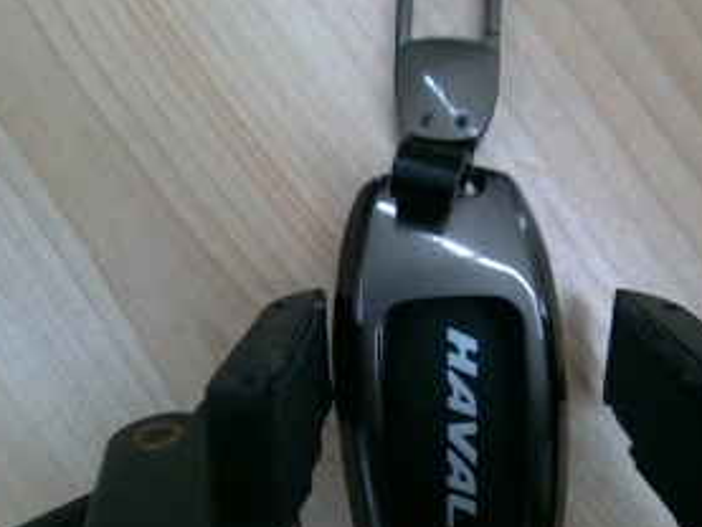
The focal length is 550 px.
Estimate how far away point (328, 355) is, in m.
0.089
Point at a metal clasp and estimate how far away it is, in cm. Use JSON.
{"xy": [444, 67], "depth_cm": 10.7}
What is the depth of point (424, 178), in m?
0.089
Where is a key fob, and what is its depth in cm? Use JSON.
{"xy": [447, 343], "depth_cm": 8.3}
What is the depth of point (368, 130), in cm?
11.5
